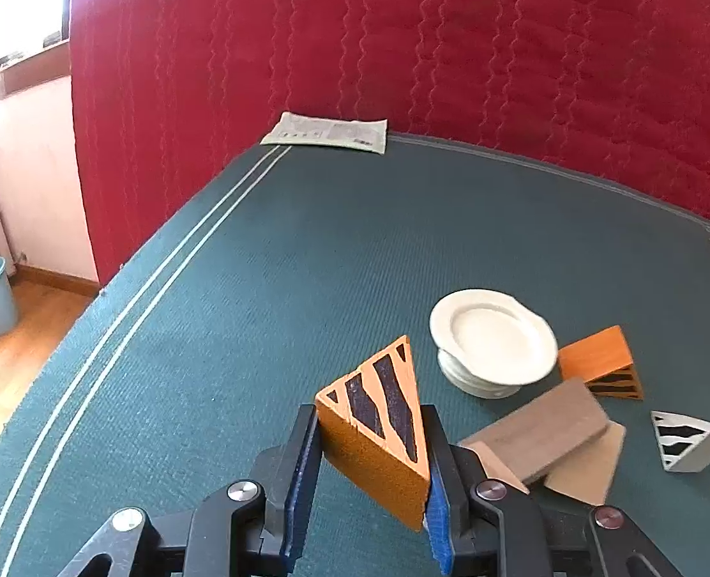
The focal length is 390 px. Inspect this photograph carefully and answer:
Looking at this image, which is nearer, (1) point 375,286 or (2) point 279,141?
(1) point 375,286

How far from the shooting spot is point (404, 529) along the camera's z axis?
128 mm

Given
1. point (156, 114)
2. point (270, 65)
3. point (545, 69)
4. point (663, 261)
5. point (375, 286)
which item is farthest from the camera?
point (156, 114)

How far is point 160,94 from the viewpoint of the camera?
1.710 ft

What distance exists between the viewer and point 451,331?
18.4cm

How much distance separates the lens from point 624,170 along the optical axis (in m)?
0.47

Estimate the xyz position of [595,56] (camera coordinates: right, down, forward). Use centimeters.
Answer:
(32.5, -32.8, 39.8)

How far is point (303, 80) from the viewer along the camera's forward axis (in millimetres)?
492

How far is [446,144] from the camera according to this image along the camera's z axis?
48.7 cm

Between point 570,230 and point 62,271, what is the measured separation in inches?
64.10

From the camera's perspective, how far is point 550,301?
24.6 cm

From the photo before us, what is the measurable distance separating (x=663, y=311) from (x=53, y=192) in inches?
62.22

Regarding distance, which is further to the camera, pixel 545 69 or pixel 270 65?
pixel 270 65

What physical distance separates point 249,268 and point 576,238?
0.28m

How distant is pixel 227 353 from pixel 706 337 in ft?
1.17

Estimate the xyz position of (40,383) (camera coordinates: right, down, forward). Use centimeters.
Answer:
(-17.2, 4.8, 15.9)

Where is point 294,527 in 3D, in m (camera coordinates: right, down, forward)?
(-0.013, 0.050, 0.071)

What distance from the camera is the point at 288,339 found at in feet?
0.67

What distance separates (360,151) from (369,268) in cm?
22.7

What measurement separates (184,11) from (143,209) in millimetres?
359

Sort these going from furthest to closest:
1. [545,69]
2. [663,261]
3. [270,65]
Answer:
1. [270,65]
2. [545,69]
3. [663,261]

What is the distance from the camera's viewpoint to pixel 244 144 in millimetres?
552
